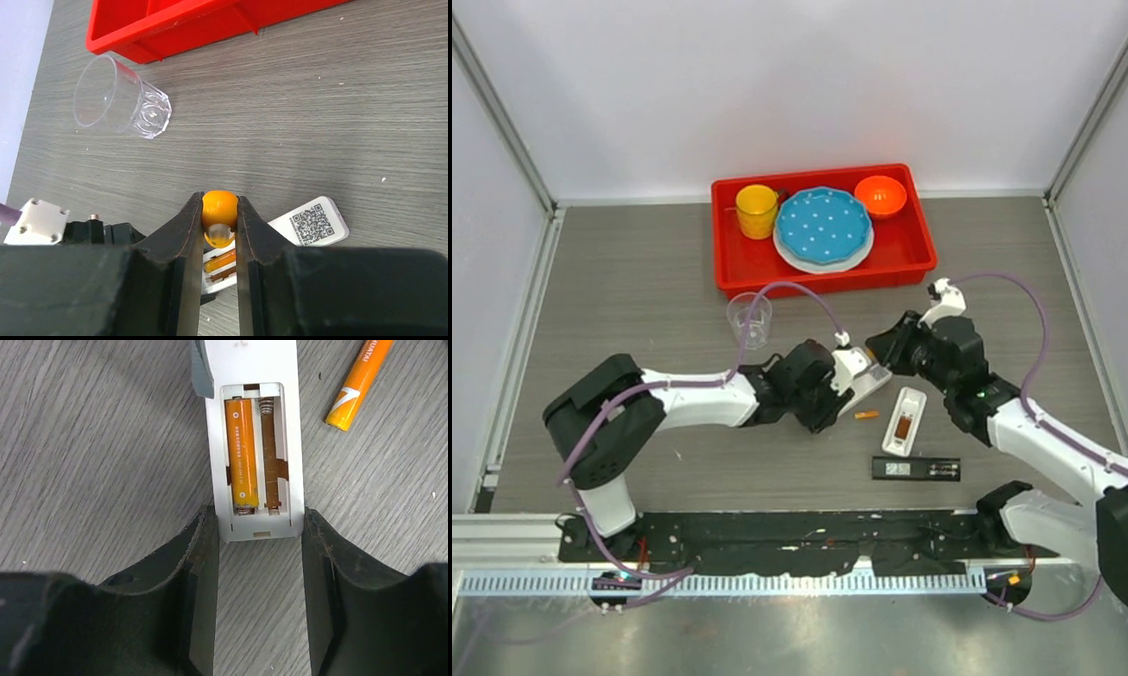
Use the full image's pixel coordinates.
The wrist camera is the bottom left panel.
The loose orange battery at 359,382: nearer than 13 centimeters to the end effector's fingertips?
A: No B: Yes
B
